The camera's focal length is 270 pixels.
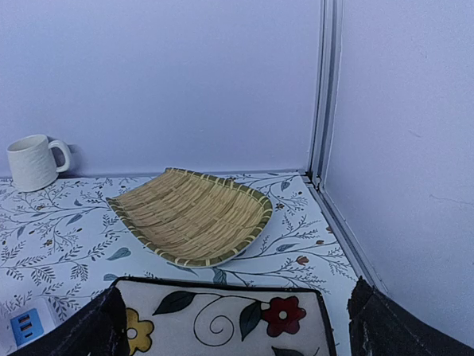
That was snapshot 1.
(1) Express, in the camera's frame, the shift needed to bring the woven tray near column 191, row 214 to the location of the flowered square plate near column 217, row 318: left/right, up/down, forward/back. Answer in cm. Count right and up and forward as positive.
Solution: 4.3, -7.2, -15.0
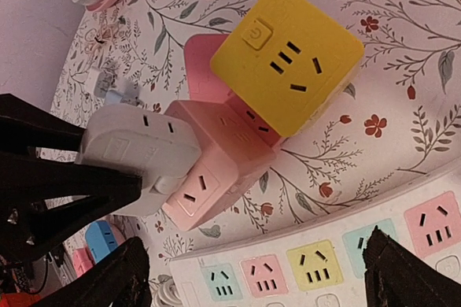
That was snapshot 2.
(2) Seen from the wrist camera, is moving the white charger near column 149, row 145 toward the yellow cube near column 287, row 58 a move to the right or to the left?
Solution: right
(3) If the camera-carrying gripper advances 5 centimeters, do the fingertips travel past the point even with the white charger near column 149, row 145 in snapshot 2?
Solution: Yep.
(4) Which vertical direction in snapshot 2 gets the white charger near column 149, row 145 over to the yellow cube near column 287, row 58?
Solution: up
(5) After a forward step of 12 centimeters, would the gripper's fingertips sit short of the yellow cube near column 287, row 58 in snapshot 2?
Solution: Nope.
